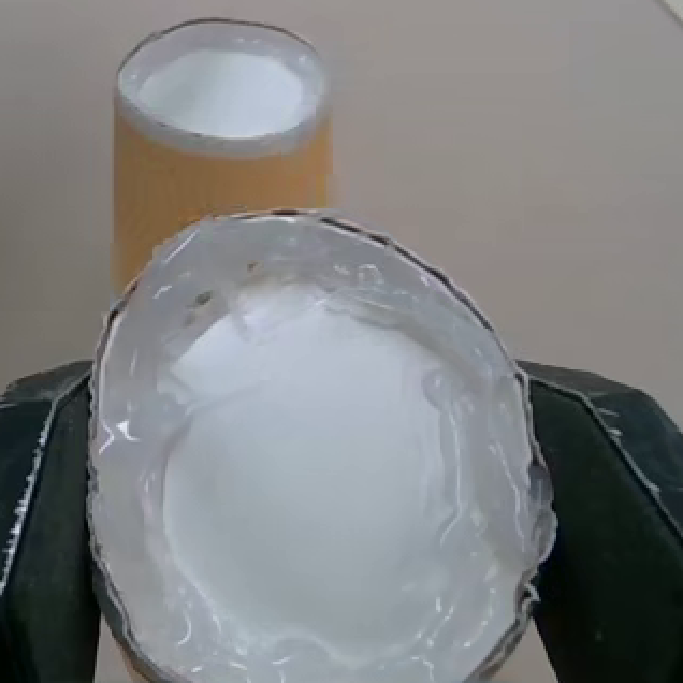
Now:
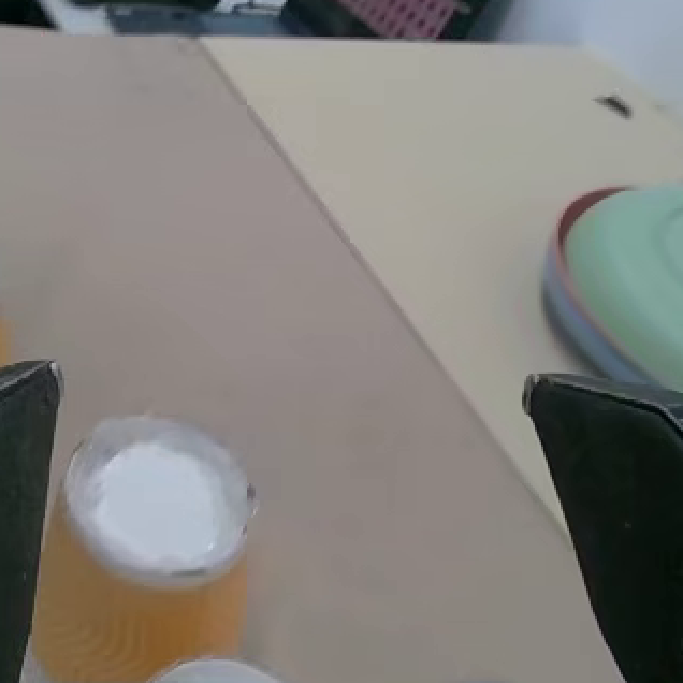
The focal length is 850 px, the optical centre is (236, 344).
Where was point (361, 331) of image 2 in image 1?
out of view
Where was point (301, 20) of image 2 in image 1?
out of view
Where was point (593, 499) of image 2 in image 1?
on the gripper
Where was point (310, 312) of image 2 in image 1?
[663, 131]
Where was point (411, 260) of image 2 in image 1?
out of view
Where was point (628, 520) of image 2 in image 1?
on the gripper
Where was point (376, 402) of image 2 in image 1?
out of view
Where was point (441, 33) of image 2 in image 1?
out of view
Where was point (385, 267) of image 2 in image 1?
out of view
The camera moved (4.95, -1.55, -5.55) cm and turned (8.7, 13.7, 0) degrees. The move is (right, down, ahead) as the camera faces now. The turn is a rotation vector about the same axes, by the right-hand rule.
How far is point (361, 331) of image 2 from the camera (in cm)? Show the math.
Same point in image 1: out of view, so can't triangulate
Estimated depth: about 44.4 cm
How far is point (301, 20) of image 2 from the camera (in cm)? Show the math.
Same point in image 1: out of view, so can't triangulate
Estimated depth: about 111.0 cm
